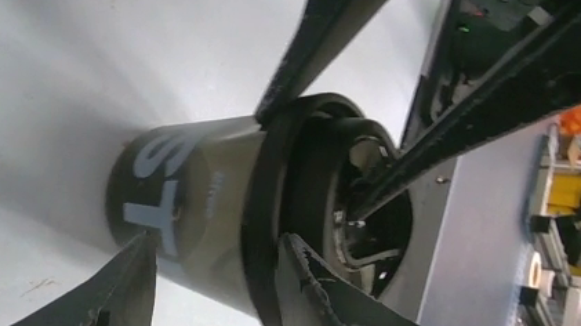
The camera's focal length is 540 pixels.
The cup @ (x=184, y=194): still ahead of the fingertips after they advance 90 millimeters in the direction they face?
no
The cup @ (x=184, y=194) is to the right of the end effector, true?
no
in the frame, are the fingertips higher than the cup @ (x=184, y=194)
no
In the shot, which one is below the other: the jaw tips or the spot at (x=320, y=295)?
the spot at (x=320, y=295)
